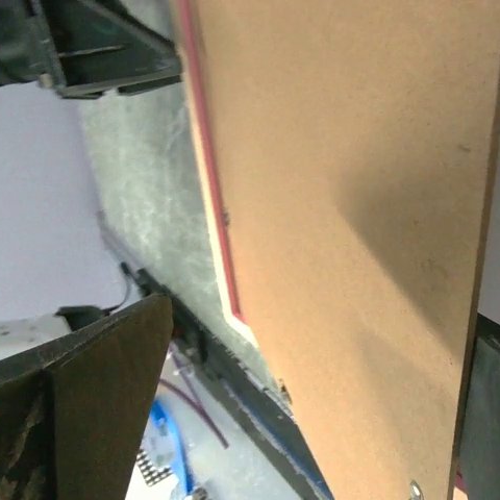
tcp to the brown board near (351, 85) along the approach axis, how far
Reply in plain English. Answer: About 3.6 cm.
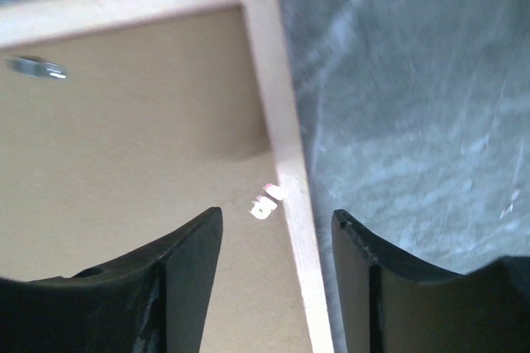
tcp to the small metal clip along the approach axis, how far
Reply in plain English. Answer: About 6.7 cm.
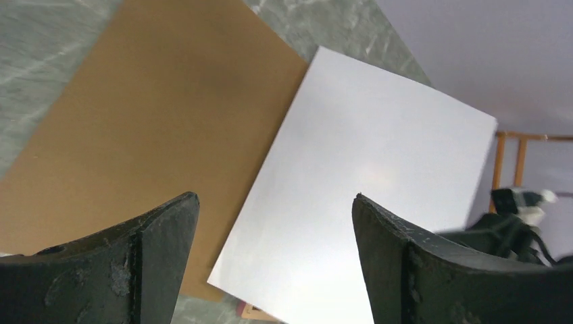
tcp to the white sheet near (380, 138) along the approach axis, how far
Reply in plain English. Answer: About 21.6 cm.
